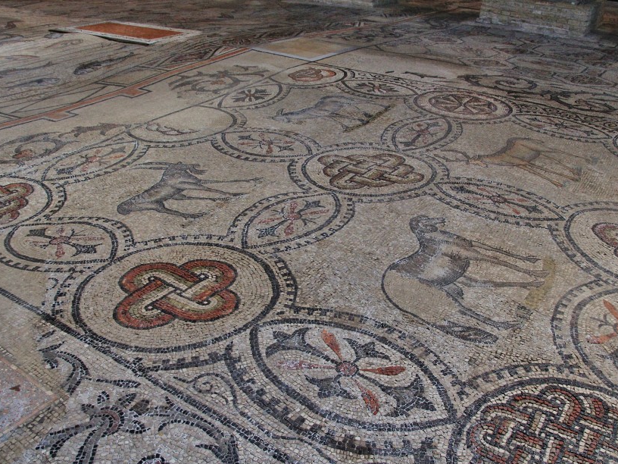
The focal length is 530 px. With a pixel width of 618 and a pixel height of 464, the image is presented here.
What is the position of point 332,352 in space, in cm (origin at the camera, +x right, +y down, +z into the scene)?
(9, 47, 206)

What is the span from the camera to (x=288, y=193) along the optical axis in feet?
10.5

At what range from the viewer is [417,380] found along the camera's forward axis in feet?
6.33

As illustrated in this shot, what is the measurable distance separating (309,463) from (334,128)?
2958 mm

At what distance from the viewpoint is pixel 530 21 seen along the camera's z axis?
759 centimetres

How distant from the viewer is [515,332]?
84.0 inches

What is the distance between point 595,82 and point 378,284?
4257mm

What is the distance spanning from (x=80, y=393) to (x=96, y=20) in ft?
24.7

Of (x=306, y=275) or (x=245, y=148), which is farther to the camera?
(x=245, y=148)

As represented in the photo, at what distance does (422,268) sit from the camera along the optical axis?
2538mm

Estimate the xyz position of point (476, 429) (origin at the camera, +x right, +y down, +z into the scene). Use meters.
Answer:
(0.56, 0.65, 1.74)

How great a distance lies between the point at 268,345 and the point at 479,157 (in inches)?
89.8

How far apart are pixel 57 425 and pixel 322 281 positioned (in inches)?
46.5

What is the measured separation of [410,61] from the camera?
235 inches

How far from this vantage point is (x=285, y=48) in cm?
649

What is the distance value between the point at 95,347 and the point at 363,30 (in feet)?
21.4

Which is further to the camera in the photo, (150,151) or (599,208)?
(150,151)

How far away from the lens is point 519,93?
194 inches

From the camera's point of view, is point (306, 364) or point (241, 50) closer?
point (306, 364)

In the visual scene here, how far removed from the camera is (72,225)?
9.52 feet

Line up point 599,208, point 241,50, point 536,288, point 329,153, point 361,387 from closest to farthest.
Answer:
point 361,387, point 536,288, point 599,208, point 329,153, point 241,50

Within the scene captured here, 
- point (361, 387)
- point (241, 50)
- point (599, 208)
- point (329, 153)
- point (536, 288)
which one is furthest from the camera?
point (241, 50)

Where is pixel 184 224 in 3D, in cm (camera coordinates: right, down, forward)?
(-67, -4, 291)
